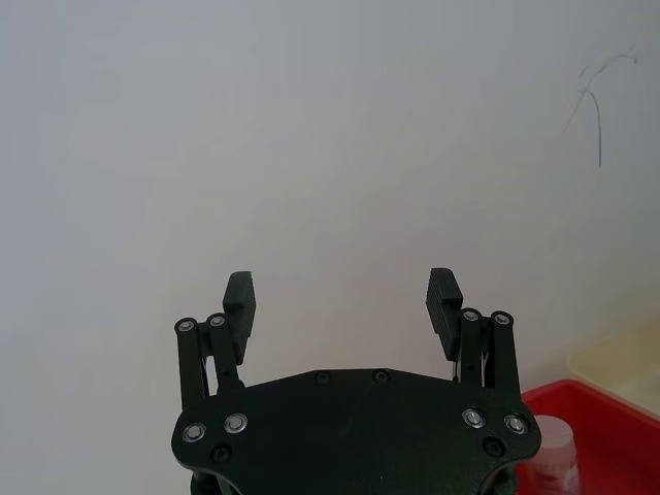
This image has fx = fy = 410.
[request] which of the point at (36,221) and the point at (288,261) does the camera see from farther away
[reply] The point at (288,261)
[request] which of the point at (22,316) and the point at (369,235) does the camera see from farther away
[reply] The point at (369,235)
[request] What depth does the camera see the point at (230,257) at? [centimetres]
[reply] 43.6 cm
